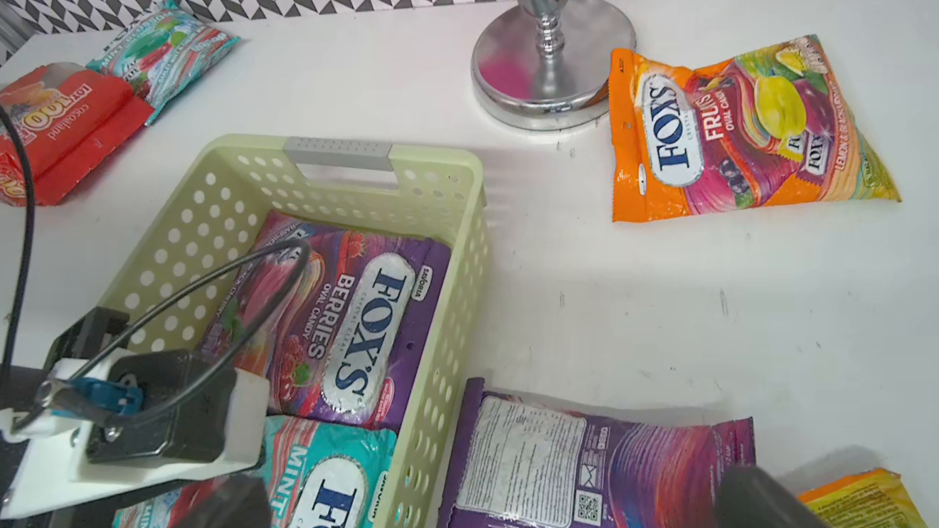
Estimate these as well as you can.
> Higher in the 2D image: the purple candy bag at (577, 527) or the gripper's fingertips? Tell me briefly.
The gripper's fingertips are higher in the 2D image.
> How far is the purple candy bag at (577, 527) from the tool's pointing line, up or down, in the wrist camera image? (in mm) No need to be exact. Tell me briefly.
143 mm down.
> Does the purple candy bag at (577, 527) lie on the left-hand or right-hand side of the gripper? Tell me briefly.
For the purple candy bag at (577, 527), it's right.
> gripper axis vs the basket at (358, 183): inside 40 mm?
No.
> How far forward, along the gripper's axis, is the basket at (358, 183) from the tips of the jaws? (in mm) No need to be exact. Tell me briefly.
About 245 mm.
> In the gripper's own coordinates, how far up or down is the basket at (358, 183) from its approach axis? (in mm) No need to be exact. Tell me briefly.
You'd move 44 mm down.
